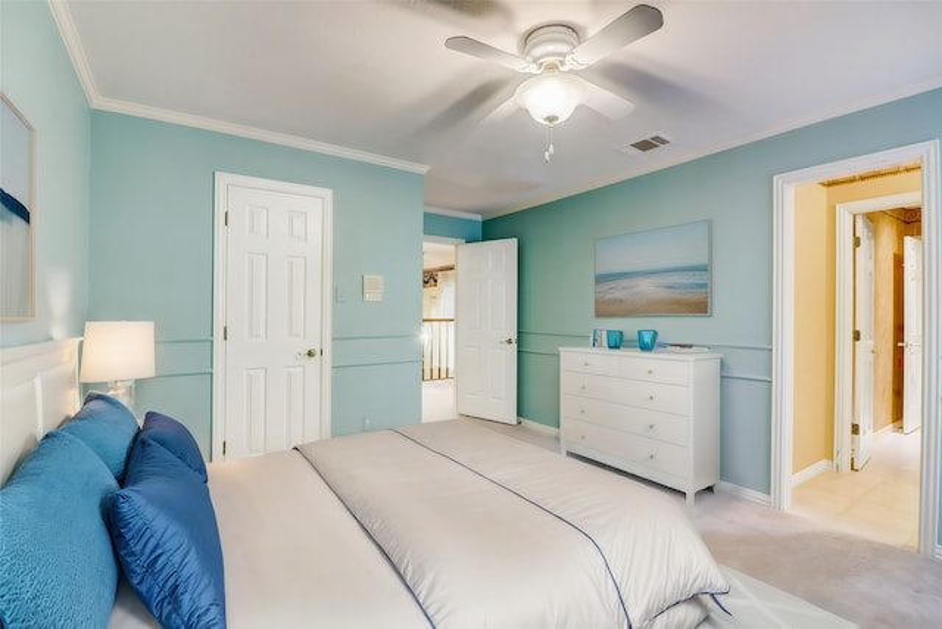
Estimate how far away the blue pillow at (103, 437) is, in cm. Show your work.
Edges: (60, 425), (121, 478)
Physical size ≈ 26.9 cm
Size in the image = √((121 - 60)² + (478 - 425)²) = 81 px
Focal length ≈ 450 px
Depth = focal length × physical size / size in the image = 450 × 26.9 / 81 = 149.4 cm
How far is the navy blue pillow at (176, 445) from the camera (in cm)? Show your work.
Edges: (141, 426), (207, 473)
Physical size ≈ 30.4 cm
Size in the image = √((207 - 141)² + (473 - 426)²) = 81 px
Depth = focal length × physical size / size in the image = 450 × 30.4 / 81 = 168.9 cm
